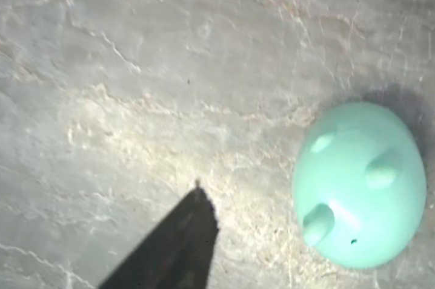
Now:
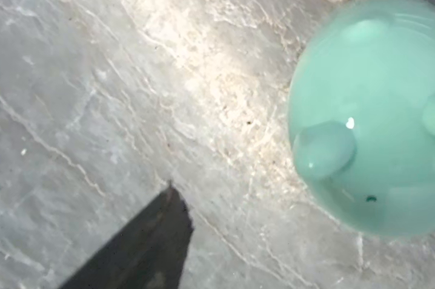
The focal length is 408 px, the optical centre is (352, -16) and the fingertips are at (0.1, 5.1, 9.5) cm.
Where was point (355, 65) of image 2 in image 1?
[321, 166]
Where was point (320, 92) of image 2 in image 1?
[307, 188]
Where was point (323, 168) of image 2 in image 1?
[320, 235]
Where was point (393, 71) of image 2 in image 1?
[342, 161]
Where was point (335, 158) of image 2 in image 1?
[325, 226]
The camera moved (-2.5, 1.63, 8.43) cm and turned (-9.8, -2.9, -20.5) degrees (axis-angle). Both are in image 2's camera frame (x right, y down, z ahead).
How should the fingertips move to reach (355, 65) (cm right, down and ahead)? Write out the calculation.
In image 1: (321, 166)
Lens distortion: small, but non-square pixels can throw off triangulation
Depth: about 10.6 cm
Right of the camera = (x - centre x) * depth / focal length = (355 - 352) * 10.6 / 408 = 0.1 cm
Down from the camera = (y - centre y) * depth / focal length = (65 - (-16)) * 10.6 / 408 = 2.1 cm
From the fingertips = (right, down, depth) - fingertips = (0.1, 2.1, 10.6) - (0.1, 5.1, 9.5) = (0.0, -3.0, 1.1) cm
Between the fingers? no
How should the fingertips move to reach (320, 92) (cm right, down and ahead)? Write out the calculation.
In image 1: (307, 188)
Lens distortion: small, but non-square pixels can throw off triangulation
Depth: about 10.8 cm
Right of the camera: about -0.9 cm
Down from the camera: about 2.7 cm
From the fingertips = (right, down, depth) - fingertips = (-0.9, 2.7, 10.8) - (0.1, 5.1, 9.5) = (-1.0, -2.4, 1.3) cm
Between the fingers? no
